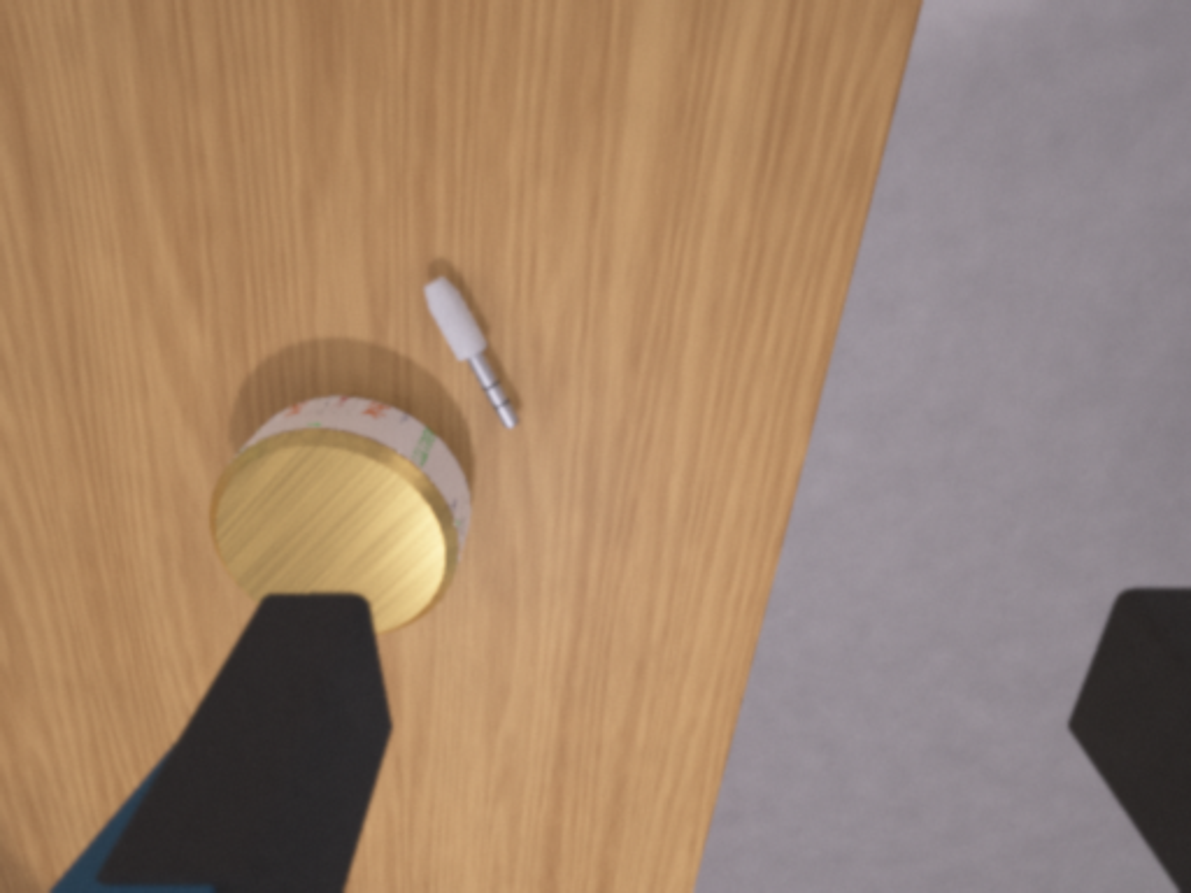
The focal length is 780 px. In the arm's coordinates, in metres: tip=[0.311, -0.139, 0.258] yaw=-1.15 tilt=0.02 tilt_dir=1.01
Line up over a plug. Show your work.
Plug: at (468, 345)
Spot straight below the gripper: (648, 246)
Offset right in the image ≈ -0.059 m
Offset up in the image ≈ -0.028 m
Image right, in the arm's axes = (cos(yaw), sin(yaw)) = (cos(-1.15), sin(-1.15)) = (0.408, -0.913)
Image up, in the arm's axes = (-sin(yaw), cos(yaw)) = (0.913, 0.408)
Move = offset right × image right + offset up × image up = -0.059 × (0.408, -0.913) + (-0.028) × (0.913, 0.408) = (-0.050, 0.042) m
Target = tip + move = (0.311, -0.139) + (-0.050, 0.042) = (0.261, -0.097) m
Distance to move = √((-0.050)² + 0.042²) = 0.065 m
Lined up to begin with (within 0.02 m)? 0.065 ≥ 0.02, so no
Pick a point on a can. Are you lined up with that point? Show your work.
Can: at (343, 508)
Spot straight below the gripper: (648, 246)
Offset right in the image ≈ -0.101 m
Offset up in the image ≈ -0.076 m
Image right, in the arm's axes = (cos(yaw), sin(yaw)) = (cos(-1.15), sin(-1.15)) = (0.408, -0.913)
Image up, in the arm's axes = (-sin(yaw), cos(yaw)) = (0.913, 0.408)
Move = offset right × image right + offset up × image up = -0.101 × (0.408, -0.913) + (-0.076) × (0.913, 0.408) = (-0.111, 0.061) m
Target = tip + move = (0.311, -0.139) + (-0.111, 0.061) = (0.200, -0.078) m
Distance to move = √((-0.111)² + 0.061²) = 0.127 m
Lined up (within 0.02 m)? 0.127 ≥ 0.02, so no
